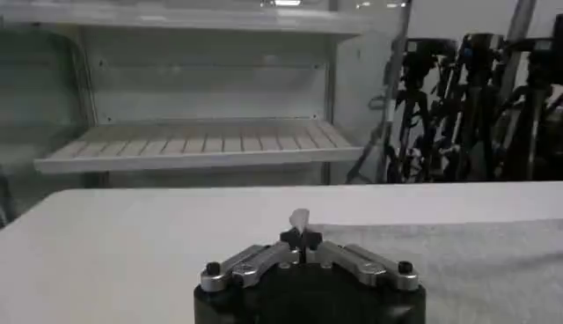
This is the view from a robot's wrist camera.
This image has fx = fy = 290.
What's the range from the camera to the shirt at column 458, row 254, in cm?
35.3 cm

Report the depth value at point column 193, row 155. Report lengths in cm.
81.6 cm

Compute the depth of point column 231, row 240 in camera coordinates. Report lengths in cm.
37.2 cm

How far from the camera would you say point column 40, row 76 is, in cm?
82.4 cm

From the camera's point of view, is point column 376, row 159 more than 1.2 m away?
no

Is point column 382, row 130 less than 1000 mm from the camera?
yes

